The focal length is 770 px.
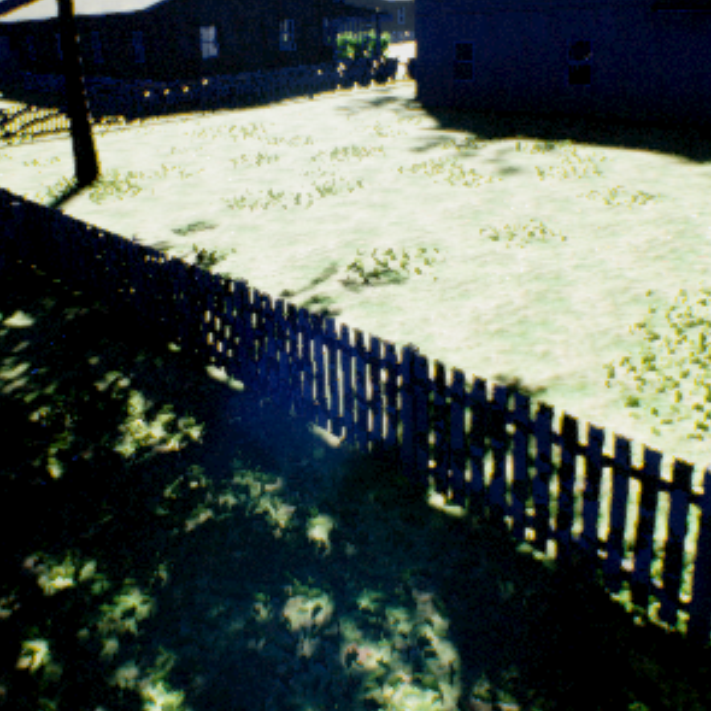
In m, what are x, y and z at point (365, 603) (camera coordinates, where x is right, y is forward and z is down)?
(0.05, 5.77, 1.73)

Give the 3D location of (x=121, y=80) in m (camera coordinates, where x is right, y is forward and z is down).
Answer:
(-12.62, 39.29, -14.84)

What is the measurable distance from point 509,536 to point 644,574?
117 centimetres

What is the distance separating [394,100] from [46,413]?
28368mm

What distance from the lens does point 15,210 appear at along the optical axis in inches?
475

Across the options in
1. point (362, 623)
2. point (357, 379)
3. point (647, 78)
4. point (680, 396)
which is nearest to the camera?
point (362, 623)

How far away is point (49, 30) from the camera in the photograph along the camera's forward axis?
44.4 meters

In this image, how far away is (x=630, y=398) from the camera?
8210 millimetres

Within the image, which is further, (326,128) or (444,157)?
(326,128)

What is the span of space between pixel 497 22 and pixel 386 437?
24.6 m

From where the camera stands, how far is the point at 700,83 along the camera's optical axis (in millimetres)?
23200

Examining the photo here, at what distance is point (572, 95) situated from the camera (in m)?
26.3

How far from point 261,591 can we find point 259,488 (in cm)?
134

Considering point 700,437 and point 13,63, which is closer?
point 700,437

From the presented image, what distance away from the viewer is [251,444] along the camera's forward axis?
771cm

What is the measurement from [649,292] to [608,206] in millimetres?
4990

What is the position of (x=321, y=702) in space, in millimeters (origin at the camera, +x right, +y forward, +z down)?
(-227, 5028, 2089)

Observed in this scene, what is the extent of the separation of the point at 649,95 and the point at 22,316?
69.0 feet

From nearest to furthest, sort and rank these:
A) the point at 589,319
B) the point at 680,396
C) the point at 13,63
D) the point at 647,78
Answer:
the point at 680,396
the point at 589,319
the point at 647,78
the point at 13,63

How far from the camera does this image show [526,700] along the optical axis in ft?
16.4

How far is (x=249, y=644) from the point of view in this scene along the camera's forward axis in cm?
544

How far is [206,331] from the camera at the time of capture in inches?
356

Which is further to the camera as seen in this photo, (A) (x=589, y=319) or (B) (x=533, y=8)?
(B) (x=533, y=8)
